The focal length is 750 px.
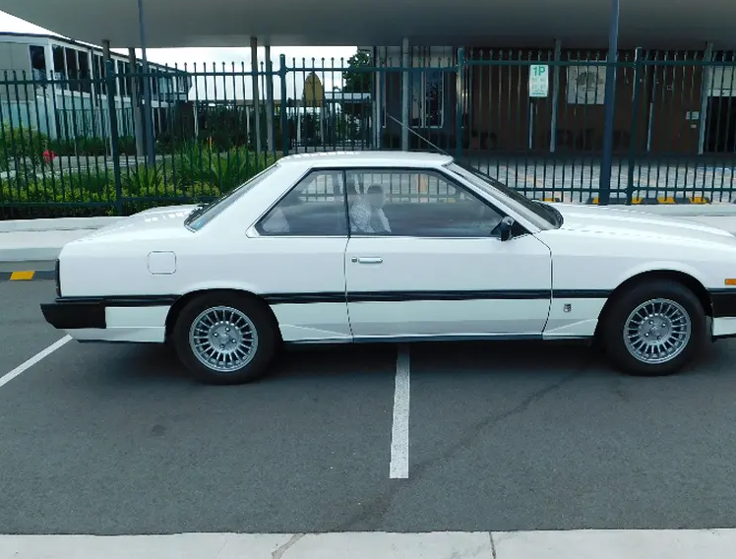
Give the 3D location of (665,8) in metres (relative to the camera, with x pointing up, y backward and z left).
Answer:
(7.48, -20.33, -8.21)

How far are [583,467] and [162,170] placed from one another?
10214mm

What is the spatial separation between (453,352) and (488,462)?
1.89 meters

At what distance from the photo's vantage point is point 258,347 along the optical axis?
5196 mm

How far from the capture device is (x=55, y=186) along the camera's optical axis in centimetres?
1266

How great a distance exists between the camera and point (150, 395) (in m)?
5.26

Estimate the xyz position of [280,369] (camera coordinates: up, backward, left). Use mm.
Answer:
(-677, -5632, 650)

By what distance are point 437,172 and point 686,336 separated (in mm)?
2069

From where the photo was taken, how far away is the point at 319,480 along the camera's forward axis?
155 inches

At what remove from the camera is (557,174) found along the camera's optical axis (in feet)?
69.0

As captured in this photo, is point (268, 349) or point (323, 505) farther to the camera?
point (268, 349)

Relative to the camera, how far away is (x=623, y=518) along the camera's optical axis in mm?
3431

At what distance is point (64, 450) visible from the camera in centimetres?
445

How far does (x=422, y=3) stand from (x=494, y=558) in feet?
63.0

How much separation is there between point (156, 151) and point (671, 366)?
36.5ft

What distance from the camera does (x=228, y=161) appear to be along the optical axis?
12783 millimetres

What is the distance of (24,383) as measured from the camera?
5.62 meters

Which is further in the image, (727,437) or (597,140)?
(597,140)

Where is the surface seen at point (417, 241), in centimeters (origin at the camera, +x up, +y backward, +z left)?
(25, -503, -34)

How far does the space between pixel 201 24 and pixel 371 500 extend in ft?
76.6

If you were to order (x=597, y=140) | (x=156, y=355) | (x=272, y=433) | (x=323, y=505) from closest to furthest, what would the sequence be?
(x=323, y=505)
(x=272, y=433)
(x=156, y=355)
(x=597, y=140)

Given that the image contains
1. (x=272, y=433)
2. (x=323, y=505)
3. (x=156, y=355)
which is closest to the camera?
(x=323, y=505)

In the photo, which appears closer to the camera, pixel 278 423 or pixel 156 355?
pixel 278 423
